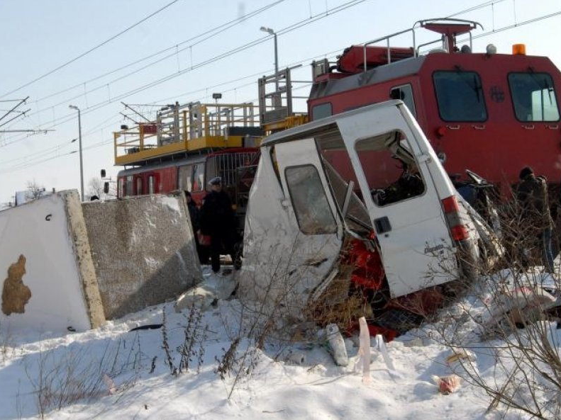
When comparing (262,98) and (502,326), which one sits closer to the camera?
(502,326)

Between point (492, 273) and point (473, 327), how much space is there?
5.35ft

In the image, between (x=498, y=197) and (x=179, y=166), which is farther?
(x=179, y=166)

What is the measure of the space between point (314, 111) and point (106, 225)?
420cm

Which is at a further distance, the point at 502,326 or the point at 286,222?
the point at 286,222

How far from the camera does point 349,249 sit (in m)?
8.34

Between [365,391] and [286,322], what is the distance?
1.48m

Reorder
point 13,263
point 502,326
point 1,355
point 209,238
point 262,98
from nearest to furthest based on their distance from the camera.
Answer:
point 502,326, point 1,355, point 13,263, point 209,238, point 262,98

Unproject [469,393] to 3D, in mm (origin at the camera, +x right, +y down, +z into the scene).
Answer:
(1432, 1389, 6149)

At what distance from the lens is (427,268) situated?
7605 mm

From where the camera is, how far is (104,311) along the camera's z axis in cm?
953

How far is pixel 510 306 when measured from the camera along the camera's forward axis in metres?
6.16

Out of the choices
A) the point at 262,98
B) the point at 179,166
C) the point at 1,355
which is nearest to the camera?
the point at 1,355

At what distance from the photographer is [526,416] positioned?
555cm

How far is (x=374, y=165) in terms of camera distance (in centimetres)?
992

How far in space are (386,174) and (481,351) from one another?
399 centimetres

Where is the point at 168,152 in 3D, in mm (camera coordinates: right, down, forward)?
(-2571, -1318, 18561)

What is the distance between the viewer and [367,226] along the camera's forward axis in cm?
909

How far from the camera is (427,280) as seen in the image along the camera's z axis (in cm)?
757

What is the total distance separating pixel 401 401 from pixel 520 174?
4.87 metres

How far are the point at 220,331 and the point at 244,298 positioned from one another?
1.84 feet

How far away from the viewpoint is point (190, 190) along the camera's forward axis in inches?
678

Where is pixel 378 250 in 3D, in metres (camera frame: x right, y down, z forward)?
(0.97, 0.40, 8.02)
